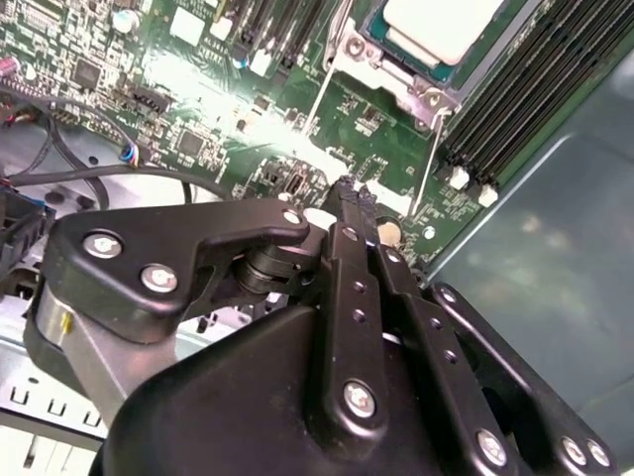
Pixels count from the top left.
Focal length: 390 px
<question>State how much farther from the camera point (x=585, y=29) is than point (x=317, y=223). (in millimeters)</question>
<answer>41 mm</answer>
<question>Find the depth of point (x=166, y=338). (in millimeters)</question>
<answer>72 mm</answer>
<question>Range to point (x=294, y=140) (millimeters)?</question>
<answer>212 mm</answer>
<question>How far does point (x=85, y=346) lie from the point of view of this shot (millimeters)?</question>
<answer>67 mm</answer>
<question>Camera-to-point (x=63, y=313) range (millimeters)?</question>
<answer>69 mm</answer>
<question>Length of the straight line joining point (x=317, y=223) and point (x=585, y=29) (millimeters)?</question>
<answer>159 mm</answer>
<question>how far point (x=85, y=346) from point (x=164, y=151)
(in millimeters)</question>
<answer>169 mm</answer>
